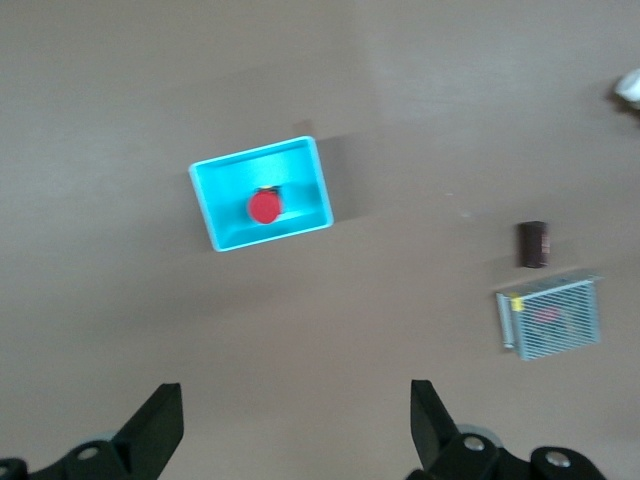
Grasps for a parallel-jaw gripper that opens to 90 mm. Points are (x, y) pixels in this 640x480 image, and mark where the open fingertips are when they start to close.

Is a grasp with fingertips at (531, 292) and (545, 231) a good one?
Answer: No

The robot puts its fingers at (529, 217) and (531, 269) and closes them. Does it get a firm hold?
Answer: Yes

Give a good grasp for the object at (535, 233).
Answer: [[526, 274], [538, 211]]

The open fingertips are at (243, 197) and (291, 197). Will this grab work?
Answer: Yes

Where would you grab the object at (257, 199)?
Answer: [[247, 189], [285, 220]]

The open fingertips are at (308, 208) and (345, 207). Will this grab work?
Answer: Yes

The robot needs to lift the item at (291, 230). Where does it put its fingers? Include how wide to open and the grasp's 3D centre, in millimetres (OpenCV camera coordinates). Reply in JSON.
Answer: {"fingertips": [[259, 138], [264, 160]], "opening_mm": 27, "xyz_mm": [-73, -113, 462]}

